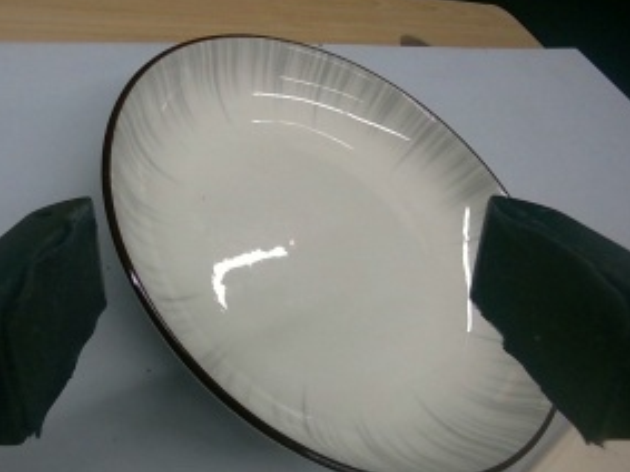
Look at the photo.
pixel (501,192) depth (from camera) (inches)	9.1
pixel (401,308) depth value (inches)	8.1
Euclidean distance pixel (299,170) to pixel (501,192) (inches)	3.6
distance from camera to pixel (582,261) (inches)	3.1
measured distance pixel (401,308) to pixel (582,261) (inches)	5.1
